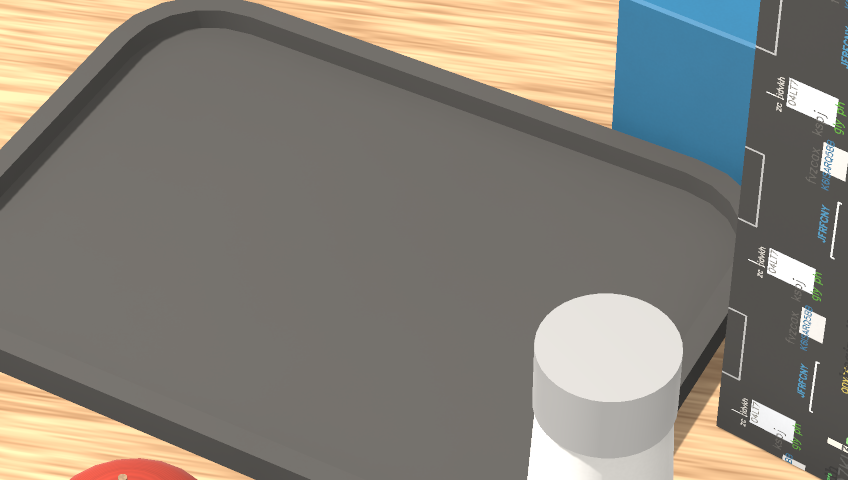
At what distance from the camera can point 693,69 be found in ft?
2.977

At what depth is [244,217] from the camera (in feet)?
3.017

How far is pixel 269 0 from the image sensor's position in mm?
1002

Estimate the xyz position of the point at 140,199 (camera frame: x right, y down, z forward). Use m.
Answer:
(-0.093, -0.013, 0.926)

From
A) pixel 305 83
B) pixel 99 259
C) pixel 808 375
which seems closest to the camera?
pixel 808 375

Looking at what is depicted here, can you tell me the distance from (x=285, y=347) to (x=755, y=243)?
0.163 m

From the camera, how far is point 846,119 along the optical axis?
745 mm

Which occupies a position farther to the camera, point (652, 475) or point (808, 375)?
point (808, 375)

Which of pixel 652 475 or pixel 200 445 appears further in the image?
pixel 200 445

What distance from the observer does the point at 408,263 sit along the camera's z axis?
0.904 meters

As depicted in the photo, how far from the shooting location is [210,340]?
2.889 feet

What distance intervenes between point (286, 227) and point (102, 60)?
99mm

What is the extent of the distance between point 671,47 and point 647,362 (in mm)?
356

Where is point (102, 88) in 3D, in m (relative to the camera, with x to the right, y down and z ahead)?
(-0.110, -0.052, 0.965)

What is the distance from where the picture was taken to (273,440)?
2.792 ft

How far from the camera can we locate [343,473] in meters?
0.831

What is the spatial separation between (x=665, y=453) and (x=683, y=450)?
0.276 meters

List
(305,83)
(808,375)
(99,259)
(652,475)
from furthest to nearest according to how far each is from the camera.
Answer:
1. (305,83)
2. (99,259)
3. (808,375)
4. (652,475)

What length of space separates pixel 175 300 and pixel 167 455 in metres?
0.062

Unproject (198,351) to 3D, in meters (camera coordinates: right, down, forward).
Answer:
(-0.070, 0.035, 0.877)

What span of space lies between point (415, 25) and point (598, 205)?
4.42 inches

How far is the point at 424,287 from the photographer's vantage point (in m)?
0.897
